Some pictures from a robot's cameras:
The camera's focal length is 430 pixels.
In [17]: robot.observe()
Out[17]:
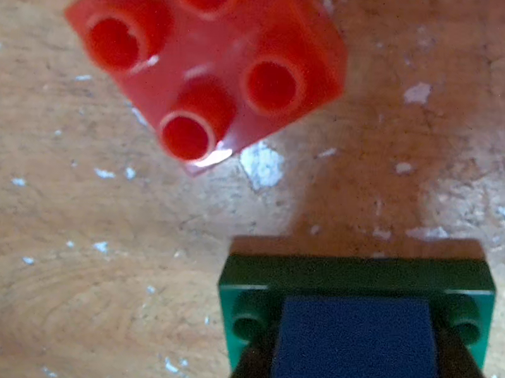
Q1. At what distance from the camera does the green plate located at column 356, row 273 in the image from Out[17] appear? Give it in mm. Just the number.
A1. 103

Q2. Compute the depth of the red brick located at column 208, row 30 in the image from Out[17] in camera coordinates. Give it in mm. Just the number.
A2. 64

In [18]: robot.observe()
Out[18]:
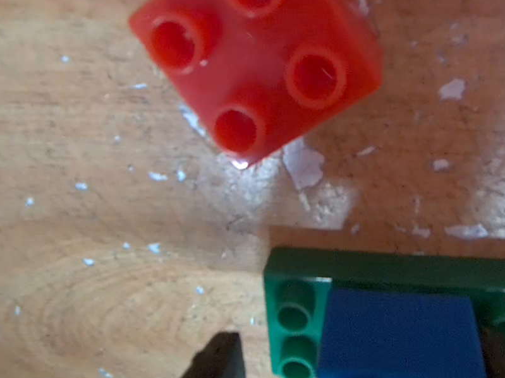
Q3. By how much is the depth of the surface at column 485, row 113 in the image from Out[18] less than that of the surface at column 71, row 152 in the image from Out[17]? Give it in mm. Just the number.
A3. 28

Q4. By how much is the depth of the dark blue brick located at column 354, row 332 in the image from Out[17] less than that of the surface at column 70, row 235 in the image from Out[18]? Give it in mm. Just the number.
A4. 43

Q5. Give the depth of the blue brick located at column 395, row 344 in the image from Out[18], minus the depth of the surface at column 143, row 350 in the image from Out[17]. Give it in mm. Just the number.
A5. -56

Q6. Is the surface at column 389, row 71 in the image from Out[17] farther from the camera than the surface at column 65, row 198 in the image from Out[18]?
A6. No

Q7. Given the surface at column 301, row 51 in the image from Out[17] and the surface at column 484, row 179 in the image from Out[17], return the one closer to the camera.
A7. surface at column 301, row 51 in the image from Out[17]

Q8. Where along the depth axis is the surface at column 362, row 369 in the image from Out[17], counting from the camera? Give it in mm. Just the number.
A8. 83

